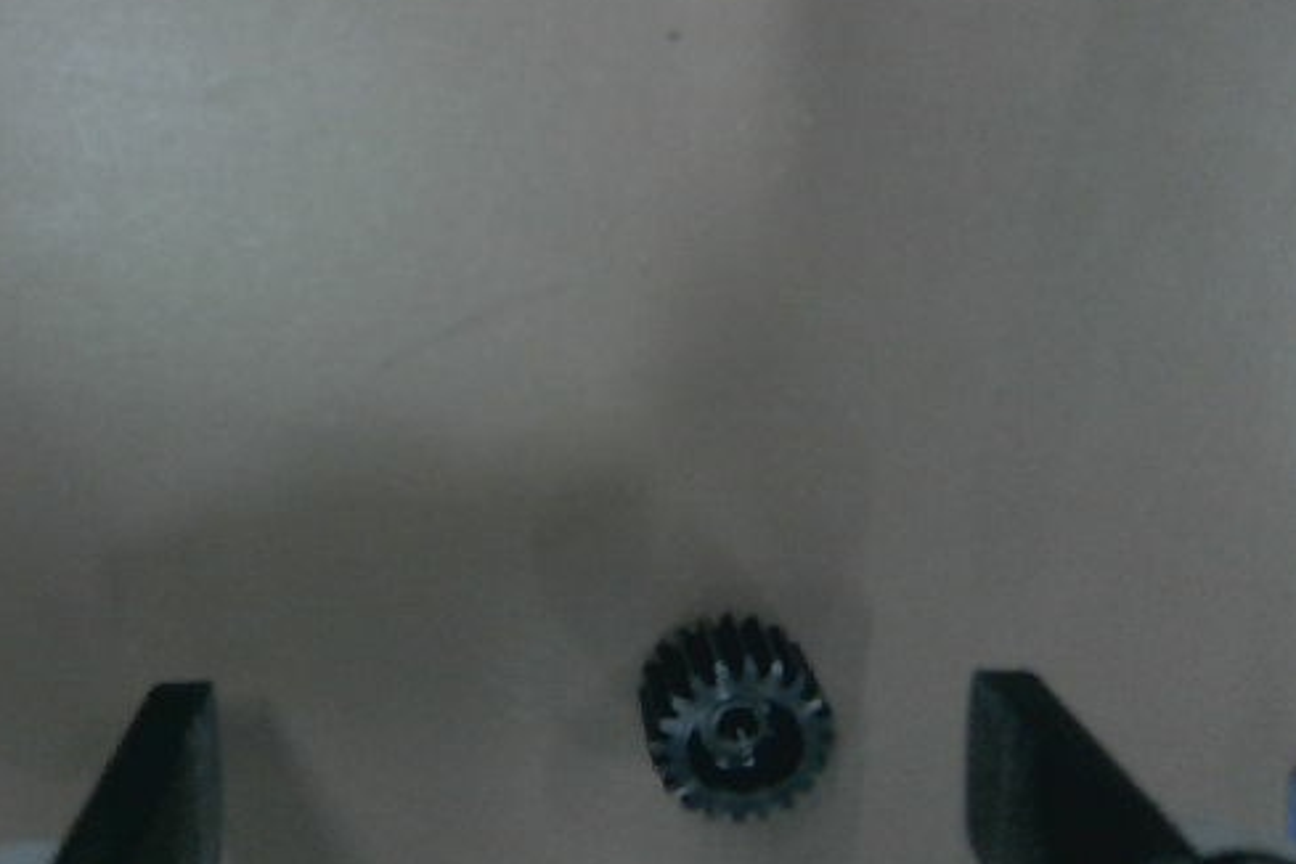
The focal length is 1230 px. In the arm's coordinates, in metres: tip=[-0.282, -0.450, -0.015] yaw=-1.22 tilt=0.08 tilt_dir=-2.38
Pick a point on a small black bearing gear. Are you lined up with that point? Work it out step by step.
Small black bearing gear: pixel (738, 719)
Spot straight below the gripper: (584, 702)
Error right in the image ≈ 0.018 m
Error up in the image ≈ 0.004 m
Image right, in the arm's axes = (cos(yaw), sin(yaw)) = (cos(-1.22), sin(-1.22)) = (0.344, -0.939)
Image up, in the arm's axes = (-sin(yaw), cos(yaw)) = (0.939, 0.344)
Move = error right * image right + error up * image up = 0.018 * (0.344, -0.939) + 0.004 * (0.939, 0.344) = (0.010, -0.016) m
Target = tip + move = (-0.282, -0.450) + (0.010, -0.016) = (-0.272, -0.466) m
Length of the move = sqrt(0.010^2 + (-0.016)^2) = 0.019 m
Lined up (within 0.02 m)? 0.019 < 0.02, so yes
